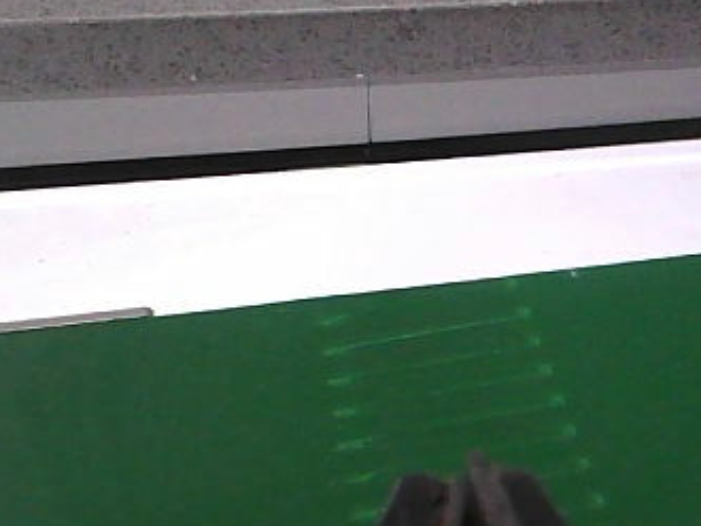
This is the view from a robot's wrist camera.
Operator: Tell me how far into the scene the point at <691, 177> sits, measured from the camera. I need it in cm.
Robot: 57.2 cm, roughly.
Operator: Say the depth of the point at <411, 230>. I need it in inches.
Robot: Roughly 21.4 in.
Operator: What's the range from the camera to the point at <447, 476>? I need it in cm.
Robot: Approximately 31.3 cm.
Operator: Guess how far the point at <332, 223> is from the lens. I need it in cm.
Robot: Its depth is about 55.0 cm.
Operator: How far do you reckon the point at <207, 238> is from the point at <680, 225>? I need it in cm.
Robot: That's roughly 24.7 cm.
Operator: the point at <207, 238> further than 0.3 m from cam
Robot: yes
